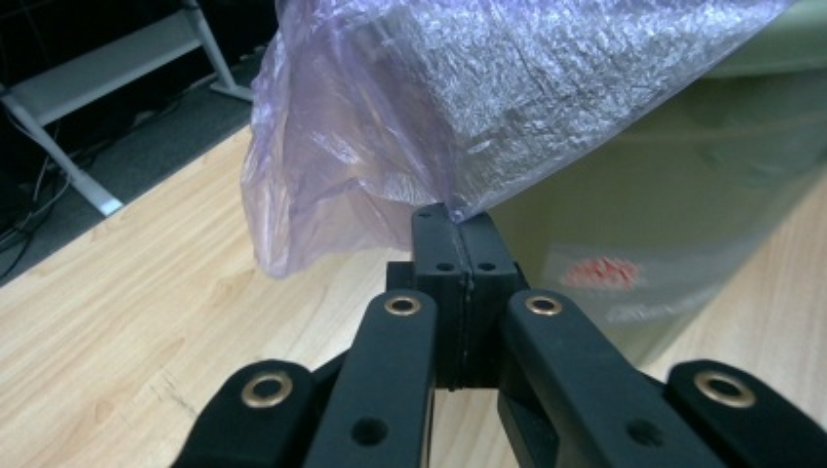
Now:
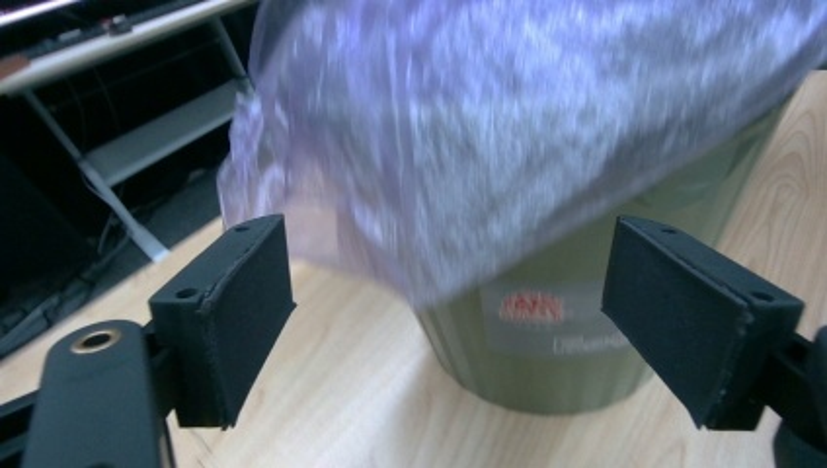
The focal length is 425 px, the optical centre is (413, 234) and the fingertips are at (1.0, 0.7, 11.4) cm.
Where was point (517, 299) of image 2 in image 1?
[589, 265]
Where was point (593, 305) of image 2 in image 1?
[669, 272]
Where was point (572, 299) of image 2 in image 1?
[649, 266]
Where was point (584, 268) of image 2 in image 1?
[657, 235]
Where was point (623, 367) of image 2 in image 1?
[664, 335]
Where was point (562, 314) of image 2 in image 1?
[636, 281]
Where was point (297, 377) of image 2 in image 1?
[296, 342]
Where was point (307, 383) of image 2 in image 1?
[308, 349]
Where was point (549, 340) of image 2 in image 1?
[606, 307]
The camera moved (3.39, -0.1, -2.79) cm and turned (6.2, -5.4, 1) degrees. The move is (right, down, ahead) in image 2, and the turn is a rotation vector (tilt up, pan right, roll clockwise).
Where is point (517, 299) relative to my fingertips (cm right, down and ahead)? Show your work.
In image 1: (589, 265)
Lens distortion: small
With the camera's turn undone = (589, 265) rotated by (-6.2, 5.4, -1) degrees = (642, 311)
Parallax in x = 642 − 517 = 125 px
Pixels from centre = 642 − 413 = 229 px
Depth = (focal length × move right − pixels from centre × move ahead) / parallax = (425 × 3.39 − 229 × (-2.79)) / 125 = (1440.75 − (-638.91)) / 125 = 2079.66 / 125 = 16.6 cm
Right of the camera = (x − centre x) × depth / focal length = (517 − 413) × 16.6 / 425 = 4.1 cm
Down from the camera = (y − centre y) × depth / focal length = (299 − 234) × 16.6 / 425 = 2.5 cm
Offset = (right, down, depth) − fingertips = (4.1, 2.5, 16.6) − (1.0, 0.7, 11.4) = (3.1, 1.8, 5.2) cm
Between the fingers? no
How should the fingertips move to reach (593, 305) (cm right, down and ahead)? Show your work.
In image 1: (669, 272)
Lens distortion: small
With the camera's turn undone = (669, 272) rotated by (-6.2, 5.4, -1) degrees = (733, 318)
Parallax in x = 733 − 593 = 140 px
Pixels from centre = 733 − 413 = 320 px
Depth = (focal length × move right − pixels from centre × move ahead) / parallax = (425 × 3.39 − 320 × (-2.79)) / 140 = (1440.75 − (-892.8)) / 140 = 2333.55 / 140 = 16.7 cm
Right of the camera = (x − centre x) × depth / focal length = (593 − 413) × 16.7 / 425 = 7.1 cm
Down from the camera = (y − centre y) × depth / focal length = (305 − 234) × 16.7 / 425 = 2.8 cm
Offset = (right, down, depth) − fingertips = (7.1, 2.8, 16.7) − (1.0, 0.7, 11.4) = (6.1, 2.1, 5.3) cm
Between the fingers? no
